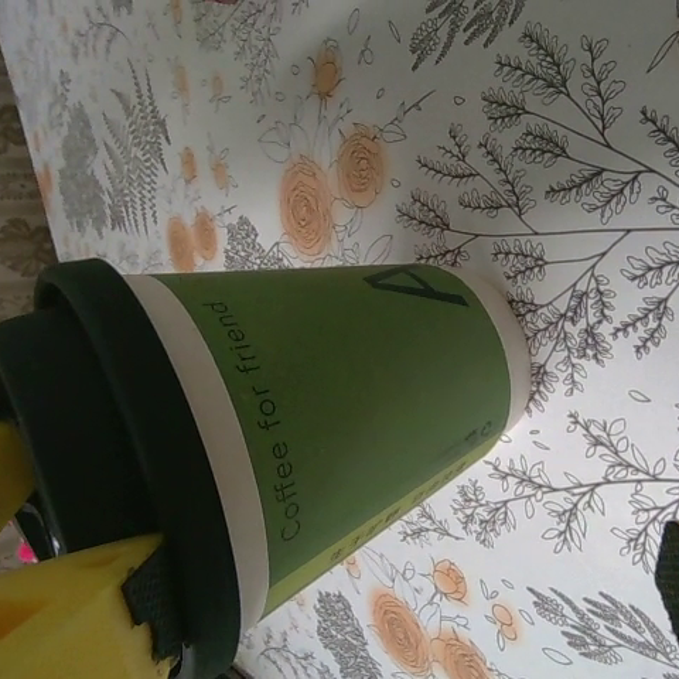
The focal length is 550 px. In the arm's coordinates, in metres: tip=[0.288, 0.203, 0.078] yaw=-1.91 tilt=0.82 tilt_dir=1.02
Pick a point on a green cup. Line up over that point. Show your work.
Green cup: at (361, 412)
Spot straight below the gripper: (635, 414)
Offset right in the image: about -0.025 m
Offset up in the image: about 0.016 m
Image right, in the arm's axes = (cos(yaw), sin(yaw)) = (cos(-1.91), sin(-1.91)) = (-0.333, -0.943)
Image up, in the arm's axes = (-sin(yaw), cos(yaw)) = (0.943, -0.333)
Move = offset right * image right + offset up * image up = -0.025 * (-0.333, -0.943) + 0.016 * (0.943, -0.333) = (0.023, 0.018) m
Target = tip + move = (0.288, 0.203) + (0.023, 0.018) = (0.311, 0.221) m
Distance to move = sqrt(0.023^2 + 0.018^2) = 0.029 m
Lined up before the move (within 0.02 m)? 0.029 >= 0.02, so no
